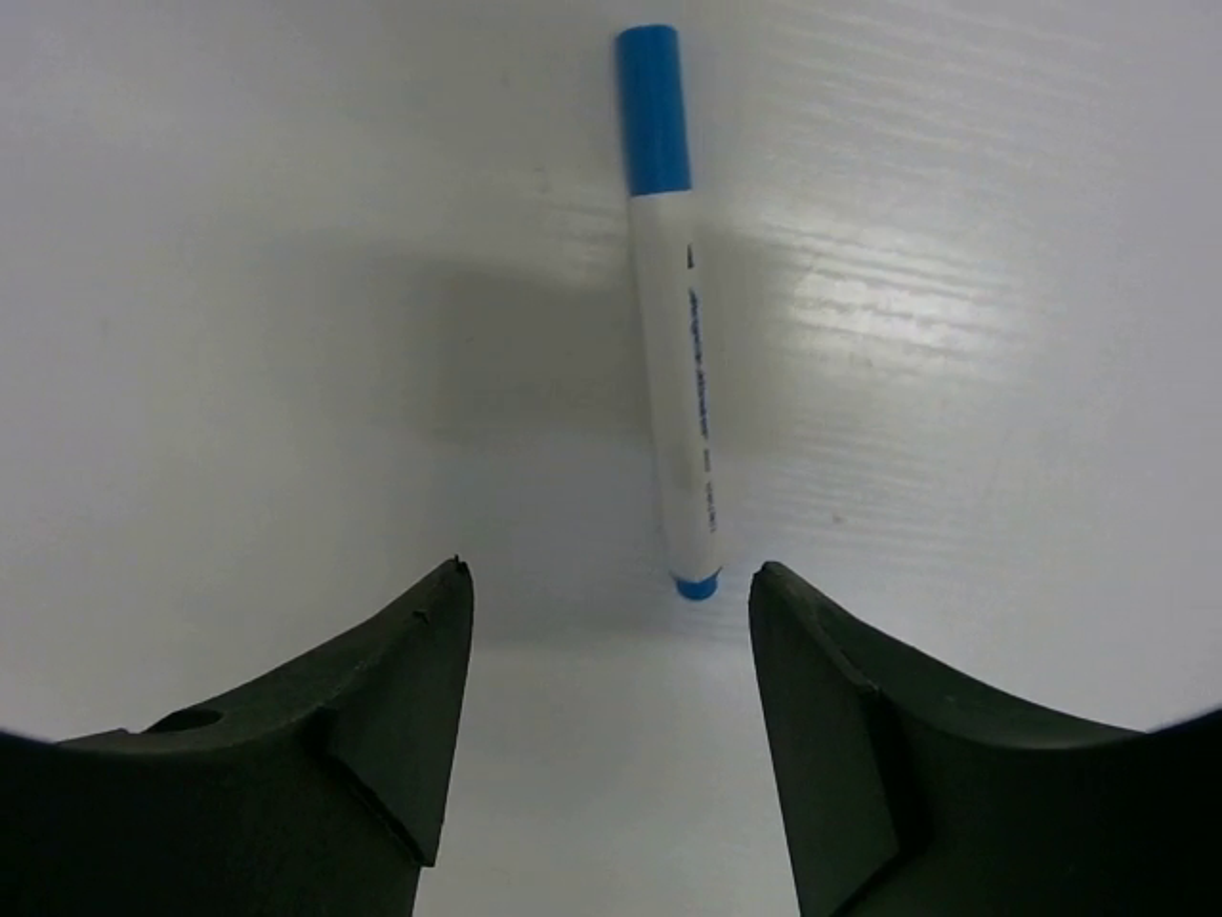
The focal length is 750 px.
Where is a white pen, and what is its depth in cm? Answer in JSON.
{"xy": [646, 48], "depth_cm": 14.2}
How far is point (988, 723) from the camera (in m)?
0.069
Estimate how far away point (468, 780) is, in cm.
21.1
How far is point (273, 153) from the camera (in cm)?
15.7
